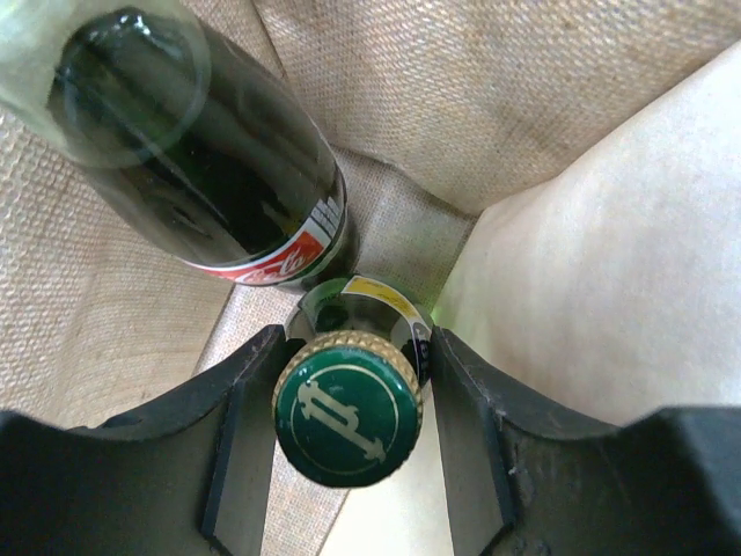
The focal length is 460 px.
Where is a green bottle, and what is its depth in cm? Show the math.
Pixel: (349, 394)
Opposite edges: (284, 372), (420, 391)
Size in pixels = √((420 − 284)² + (391 − 372)²) = 137 px
True size ≈ 3.1 cm
Depth = focal length × true size / size in pixels = 460 × 3.1 / 137 = 10.4 cm
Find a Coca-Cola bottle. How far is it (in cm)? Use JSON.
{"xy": [186, 136], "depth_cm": 7.7}
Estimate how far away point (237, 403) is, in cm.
8.9
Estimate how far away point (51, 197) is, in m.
0.106
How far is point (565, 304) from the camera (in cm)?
11.2
